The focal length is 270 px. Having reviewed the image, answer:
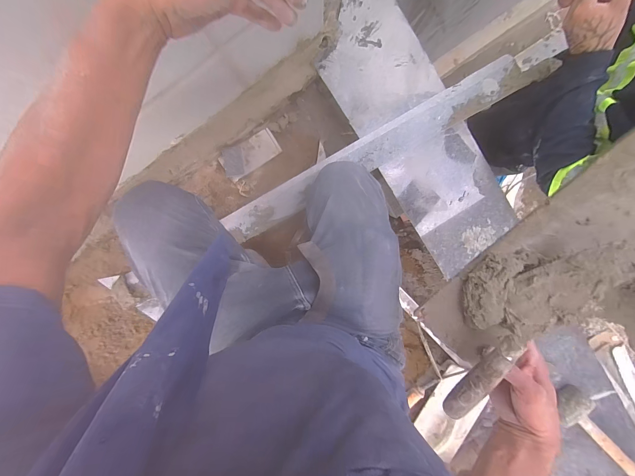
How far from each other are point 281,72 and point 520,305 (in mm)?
669

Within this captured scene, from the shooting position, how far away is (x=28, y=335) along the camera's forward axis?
0.169m

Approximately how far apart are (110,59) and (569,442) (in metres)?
1.278

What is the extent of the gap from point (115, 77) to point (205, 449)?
296mm

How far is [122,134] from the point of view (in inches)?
10.45

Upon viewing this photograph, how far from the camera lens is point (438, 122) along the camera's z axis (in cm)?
62.1

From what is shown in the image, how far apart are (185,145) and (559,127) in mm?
826

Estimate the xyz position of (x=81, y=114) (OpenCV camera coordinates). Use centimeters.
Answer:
(-20.1, -10.6, 23.0)

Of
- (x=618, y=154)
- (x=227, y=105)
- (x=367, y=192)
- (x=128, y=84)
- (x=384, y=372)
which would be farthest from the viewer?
(x=227, y=105)

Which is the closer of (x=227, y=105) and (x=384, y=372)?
(x=384, y=372)

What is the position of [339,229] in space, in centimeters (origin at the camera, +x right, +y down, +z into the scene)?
(3.9, -1.6, 48.4)

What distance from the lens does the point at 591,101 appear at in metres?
0.498

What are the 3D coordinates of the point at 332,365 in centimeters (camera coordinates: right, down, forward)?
(1.6, 13.0, 27.4)

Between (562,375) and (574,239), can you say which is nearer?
(574,239)

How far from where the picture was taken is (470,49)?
1.576 metres

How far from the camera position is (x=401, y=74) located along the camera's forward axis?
0.636 metres

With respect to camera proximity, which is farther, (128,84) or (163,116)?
(163,116)

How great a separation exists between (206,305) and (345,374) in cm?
14.1

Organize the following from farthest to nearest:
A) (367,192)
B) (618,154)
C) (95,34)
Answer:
1. (367,192)
2. (618,154)
3. (95,34)

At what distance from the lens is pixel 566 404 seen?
70.0 centimetres

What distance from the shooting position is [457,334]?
1.234 ft

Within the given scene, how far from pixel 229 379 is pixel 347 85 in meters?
0.645

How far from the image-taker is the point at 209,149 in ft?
2.294
